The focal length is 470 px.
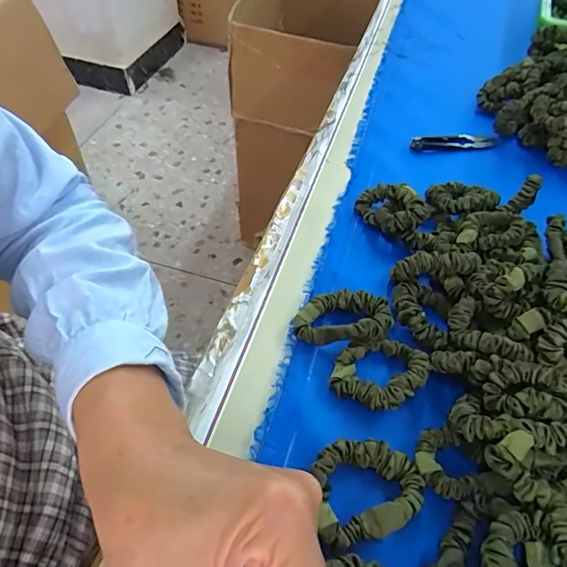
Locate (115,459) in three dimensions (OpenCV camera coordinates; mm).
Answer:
(-68, 71, 191)

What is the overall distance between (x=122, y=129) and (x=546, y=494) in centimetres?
173.8

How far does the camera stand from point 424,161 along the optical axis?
0.50 metres

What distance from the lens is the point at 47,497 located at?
344 millimetres

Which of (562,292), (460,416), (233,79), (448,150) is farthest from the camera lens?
(233,79)

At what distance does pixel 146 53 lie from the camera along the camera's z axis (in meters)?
1.80

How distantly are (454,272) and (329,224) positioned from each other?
12.2 cm

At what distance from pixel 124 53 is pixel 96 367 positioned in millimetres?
1728

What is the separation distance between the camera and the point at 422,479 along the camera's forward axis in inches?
10.89

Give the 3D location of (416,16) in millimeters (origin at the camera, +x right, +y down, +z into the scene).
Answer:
(198, -398, 689)

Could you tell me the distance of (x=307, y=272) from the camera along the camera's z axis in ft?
1.26

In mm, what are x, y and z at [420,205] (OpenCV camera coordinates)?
(118, -66, 395)

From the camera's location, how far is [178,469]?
184mm

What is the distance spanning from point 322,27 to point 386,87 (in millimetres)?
716

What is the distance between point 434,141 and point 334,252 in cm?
20.3

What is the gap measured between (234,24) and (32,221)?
745 mm

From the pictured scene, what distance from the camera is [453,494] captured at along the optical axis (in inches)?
10.68

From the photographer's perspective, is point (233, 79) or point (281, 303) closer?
point (281, 303)

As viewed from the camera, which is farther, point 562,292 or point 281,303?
point 281,303

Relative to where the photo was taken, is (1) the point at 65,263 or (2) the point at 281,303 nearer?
(1) the point at 65,263

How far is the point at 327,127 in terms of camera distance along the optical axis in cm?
49.8

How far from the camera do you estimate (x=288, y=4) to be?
1.19m

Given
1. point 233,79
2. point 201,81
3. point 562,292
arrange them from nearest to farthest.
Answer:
point 562,292
point 233,79
point 201,81
